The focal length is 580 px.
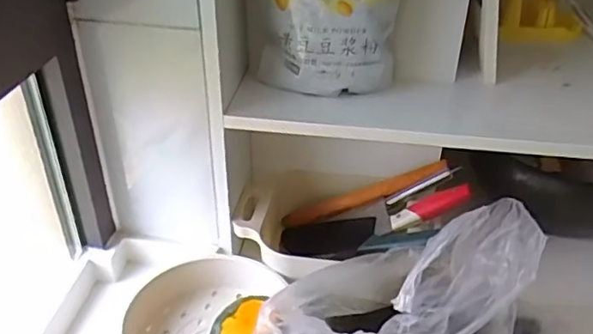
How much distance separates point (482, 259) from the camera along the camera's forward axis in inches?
24.16

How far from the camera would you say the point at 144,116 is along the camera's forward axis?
0.783m

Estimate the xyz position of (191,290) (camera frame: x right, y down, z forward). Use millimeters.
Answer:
(-146, 173, 806)

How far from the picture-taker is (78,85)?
2.321ft

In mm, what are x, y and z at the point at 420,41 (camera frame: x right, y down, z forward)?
(197, -200, 921)

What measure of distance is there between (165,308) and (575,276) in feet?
1.971

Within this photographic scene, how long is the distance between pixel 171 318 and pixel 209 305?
0.182ft

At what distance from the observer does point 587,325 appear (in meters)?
0.796

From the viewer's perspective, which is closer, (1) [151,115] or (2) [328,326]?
(2) [328,326]

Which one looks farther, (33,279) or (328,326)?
(33,279)

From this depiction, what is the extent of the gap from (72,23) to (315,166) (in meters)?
0.414

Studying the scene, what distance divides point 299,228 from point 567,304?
1.331ft

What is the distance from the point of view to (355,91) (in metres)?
0.756

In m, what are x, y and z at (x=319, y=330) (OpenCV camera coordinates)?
(0.027, 0.188, 0.663)

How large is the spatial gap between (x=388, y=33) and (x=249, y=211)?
14.33 inches

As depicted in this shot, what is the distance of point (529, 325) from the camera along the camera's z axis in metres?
0.727

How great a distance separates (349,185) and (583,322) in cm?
39.3

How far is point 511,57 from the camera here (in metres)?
1.002

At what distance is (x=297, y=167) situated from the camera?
925mm

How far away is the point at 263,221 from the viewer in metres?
0.922

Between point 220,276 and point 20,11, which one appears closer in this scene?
point 20,11
